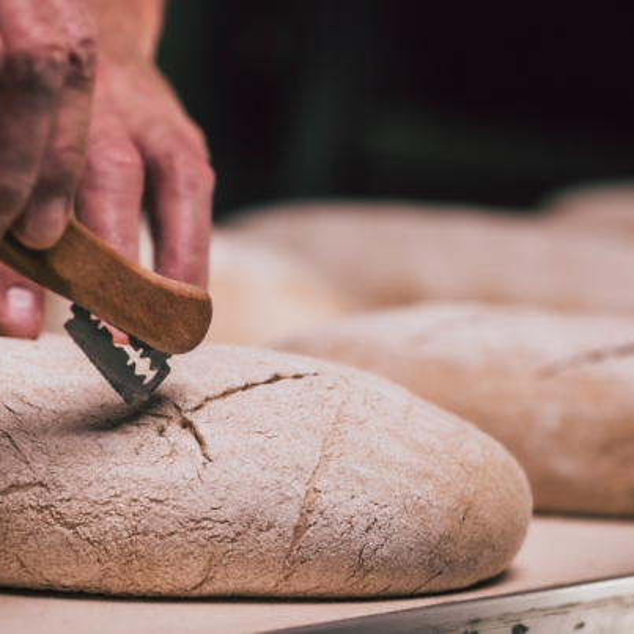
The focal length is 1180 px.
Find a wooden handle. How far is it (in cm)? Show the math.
Location: (114, 288)
Edges: (5, 236), (208, 329)
Span in pixels = √((208 - 5)² + (329 - 236)²) = 223 px
Physical span ≈ 8.3 cm
Distance from the camera = focal length × physical span / span in pixels = 1180 × 8.3 / 223 = 43.9 cm
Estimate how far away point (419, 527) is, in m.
0.476
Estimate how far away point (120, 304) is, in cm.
44.0
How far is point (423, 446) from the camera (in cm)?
49.9
